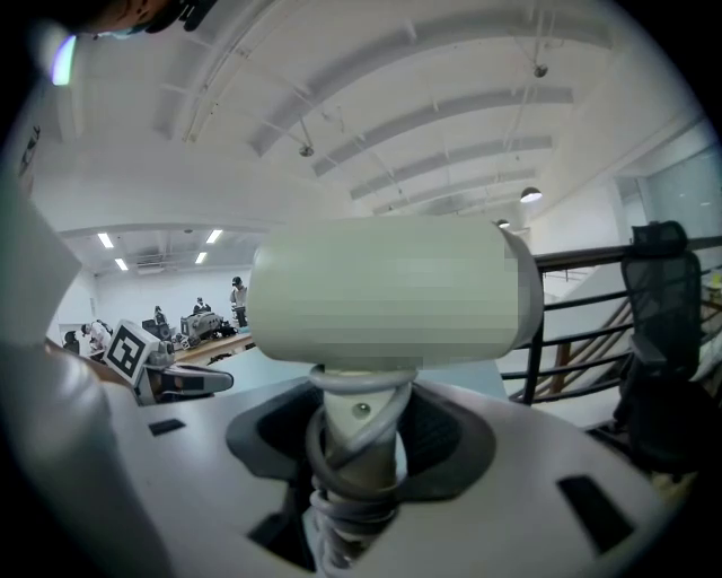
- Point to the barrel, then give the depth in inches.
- <389, 288>, 2.4 inches
